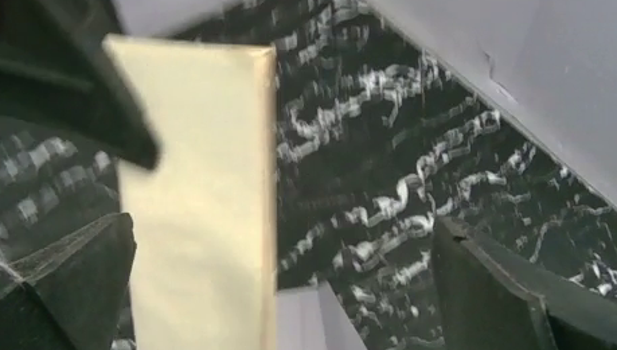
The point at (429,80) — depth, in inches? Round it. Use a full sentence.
The point at (429,80) is at a depth of 29 inches.
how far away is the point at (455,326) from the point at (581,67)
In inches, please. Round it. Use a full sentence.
The point at (581,67) and the point at (455,326) sit about 23 inches from each other.
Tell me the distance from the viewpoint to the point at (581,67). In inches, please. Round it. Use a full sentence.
The point at (581,67) lies at roughly 24 inches from the camera.
